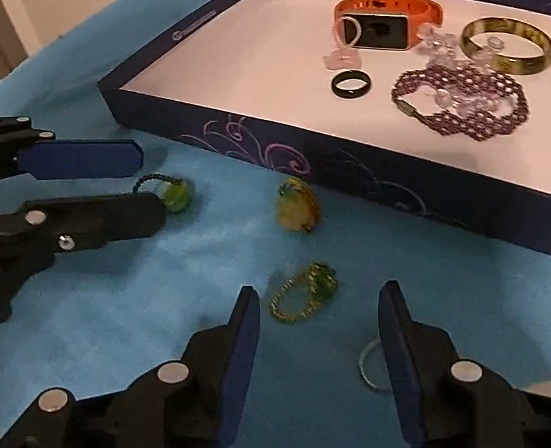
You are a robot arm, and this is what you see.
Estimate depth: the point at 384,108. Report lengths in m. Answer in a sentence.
The estimated depth of the point at 384,108 from the camera is 0.196 metres.
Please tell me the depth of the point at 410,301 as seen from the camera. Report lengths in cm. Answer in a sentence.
The point at 410,301 has a depth from the camera of 13.3 centimetres.
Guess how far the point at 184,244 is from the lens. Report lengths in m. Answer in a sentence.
In this image, the depth of the point at 184,244 is roughly 0.173 metres.
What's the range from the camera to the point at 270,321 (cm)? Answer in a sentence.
Relative to the camera, the point at 270,321 sits at a depth of 14.1 centimetres.
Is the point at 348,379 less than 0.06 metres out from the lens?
no
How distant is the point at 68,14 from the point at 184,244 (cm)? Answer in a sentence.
As the crow flies, the point at 184,244 to the point at 68,14 is 96.6 centimetres.
